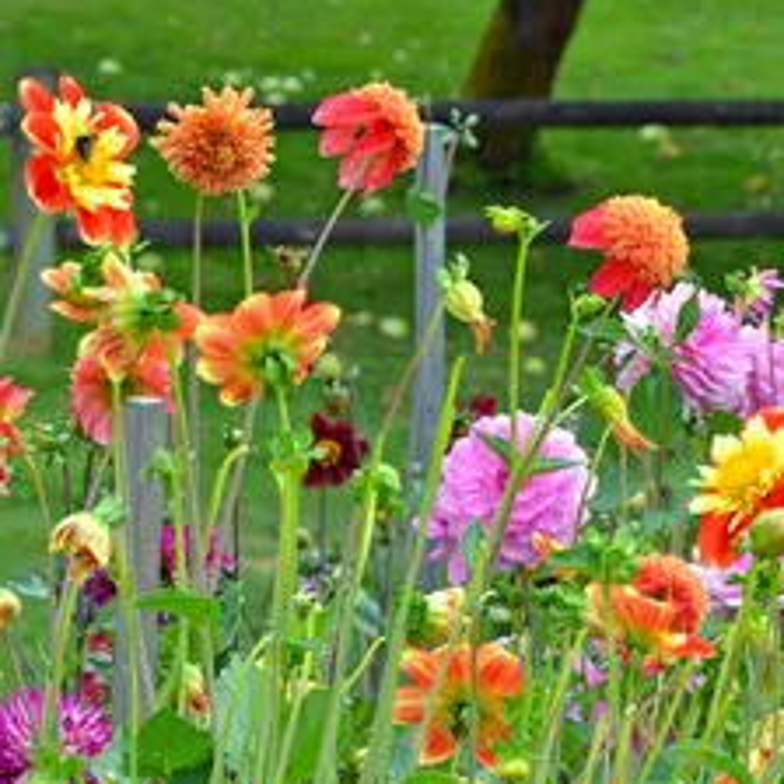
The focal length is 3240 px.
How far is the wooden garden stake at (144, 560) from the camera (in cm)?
235.0
